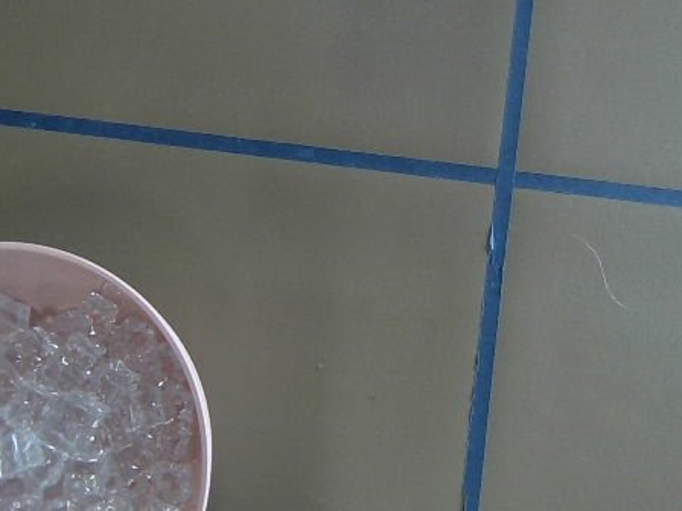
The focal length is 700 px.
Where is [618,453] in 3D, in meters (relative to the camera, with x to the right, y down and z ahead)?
(0.158, 0.113, 0.403)

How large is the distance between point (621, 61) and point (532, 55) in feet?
0.179

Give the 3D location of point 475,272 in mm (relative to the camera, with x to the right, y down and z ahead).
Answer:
(80, 10, 416)

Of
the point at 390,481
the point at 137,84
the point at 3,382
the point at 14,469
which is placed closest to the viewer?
the point at 14,469

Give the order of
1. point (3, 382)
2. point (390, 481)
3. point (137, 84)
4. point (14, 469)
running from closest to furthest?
point (14, 469) → point (3, 382) → point (390, 481) → point (137, 84)

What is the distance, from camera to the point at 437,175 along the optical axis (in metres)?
0.422

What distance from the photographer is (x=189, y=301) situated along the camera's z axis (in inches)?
16.57

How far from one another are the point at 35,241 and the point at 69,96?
9.1cm

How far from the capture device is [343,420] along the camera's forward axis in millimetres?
411

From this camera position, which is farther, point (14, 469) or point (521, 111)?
point (521, 111)

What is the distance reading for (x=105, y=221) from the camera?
1.403ft

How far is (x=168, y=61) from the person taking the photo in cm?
43.5

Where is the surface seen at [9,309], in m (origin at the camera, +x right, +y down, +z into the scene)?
(-0.181, 0.029, 0.389)

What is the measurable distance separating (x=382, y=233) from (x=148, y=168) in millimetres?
148

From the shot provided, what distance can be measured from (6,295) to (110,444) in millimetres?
99

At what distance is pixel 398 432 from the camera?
40.9 cm

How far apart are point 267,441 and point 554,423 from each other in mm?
166

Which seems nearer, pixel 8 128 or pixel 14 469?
pixel 14 469

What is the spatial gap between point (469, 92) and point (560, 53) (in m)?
0.061

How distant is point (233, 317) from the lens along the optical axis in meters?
0.419

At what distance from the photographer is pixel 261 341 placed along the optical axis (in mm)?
417

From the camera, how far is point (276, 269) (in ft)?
1.380
